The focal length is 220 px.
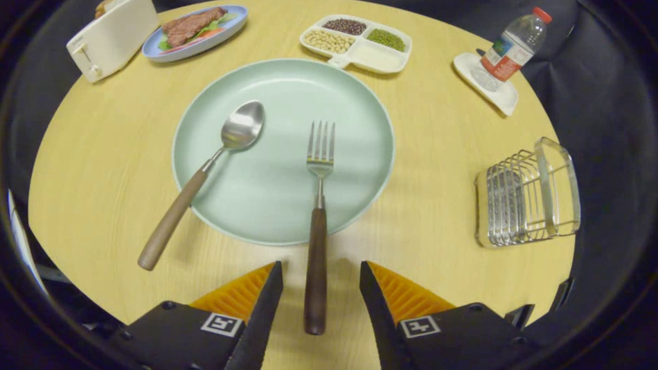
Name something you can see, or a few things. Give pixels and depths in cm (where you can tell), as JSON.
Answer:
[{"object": "counter", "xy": [436, 143], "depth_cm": 23.3}, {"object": "spoon", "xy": [188, 197], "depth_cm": 14.3}, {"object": "water bottle", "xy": [513, 48]}, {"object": "white coaster", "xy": [487, 86], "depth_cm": 27.4}, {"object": "round wooden table", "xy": [110, 157]}, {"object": "white toaster", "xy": [112, 36]}]

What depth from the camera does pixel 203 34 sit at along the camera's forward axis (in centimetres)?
24.5

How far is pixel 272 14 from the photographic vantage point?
30.7cm

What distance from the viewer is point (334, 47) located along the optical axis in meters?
0.257

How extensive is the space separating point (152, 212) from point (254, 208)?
0.368ft

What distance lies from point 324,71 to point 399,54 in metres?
0.141

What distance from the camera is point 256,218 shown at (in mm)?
176

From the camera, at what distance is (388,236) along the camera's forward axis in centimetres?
19.1

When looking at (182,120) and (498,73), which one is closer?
(182,120)

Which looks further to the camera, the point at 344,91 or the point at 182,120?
the point at 344,91

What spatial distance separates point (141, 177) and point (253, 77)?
18.2cm

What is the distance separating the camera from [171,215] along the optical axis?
127mm

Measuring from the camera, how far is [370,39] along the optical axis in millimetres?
276

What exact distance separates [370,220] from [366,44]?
282 mm

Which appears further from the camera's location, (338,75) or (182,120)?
(338,75)

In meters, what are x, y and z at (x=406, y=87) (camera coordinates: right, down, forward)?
(0.105, -0.148, 0.259)

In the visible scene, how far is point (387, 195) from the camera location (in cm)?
20.5

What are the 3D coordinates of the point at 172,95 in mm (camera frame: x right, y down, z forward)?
(-208, -129, 217)
